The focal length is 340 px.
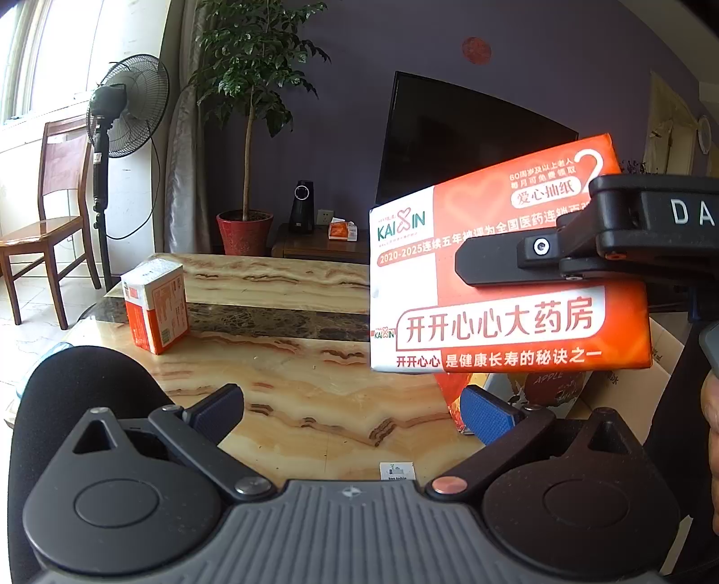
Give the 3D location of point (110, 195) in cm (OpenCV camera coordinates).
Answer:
(-108.4, -52.0, 114.3)

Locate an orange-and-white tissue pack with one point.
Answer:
(508, 288)

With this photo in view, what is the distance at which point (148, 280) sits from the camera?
43.9cm

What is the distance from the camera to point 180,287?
514 millimetres

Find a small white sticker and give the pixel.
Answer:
[399, 472]

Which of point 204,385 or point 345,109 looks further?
point 345,109

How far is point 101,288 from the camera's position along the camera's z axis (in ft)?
4.653

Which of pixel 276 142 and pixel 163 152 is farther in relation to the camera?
pixel 276 142

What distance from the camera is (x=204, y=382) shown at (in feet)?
1.511

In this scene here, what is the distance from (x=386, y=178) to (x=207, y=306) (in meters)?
1.083

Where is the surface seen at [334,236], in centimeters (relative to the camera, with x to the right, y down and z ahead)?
(-8.7, -35.2, 155.5)

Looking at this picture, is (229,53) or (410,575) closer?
(410,575)

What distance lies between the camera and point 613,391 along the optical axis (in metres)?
0.436

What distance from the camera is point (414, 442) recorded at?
0.415m

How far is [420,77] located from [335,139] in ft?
1.844

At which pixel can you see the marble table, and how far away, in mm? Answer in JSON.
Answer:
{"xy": [292, 395], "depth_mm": 467}

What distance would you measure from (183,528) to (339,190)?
1.801 metres

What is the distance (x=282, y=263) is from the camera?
0.899 m

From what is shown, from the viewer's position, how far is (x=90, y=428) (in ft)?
0.227

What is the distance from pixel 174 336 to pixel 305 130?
4.572 ft
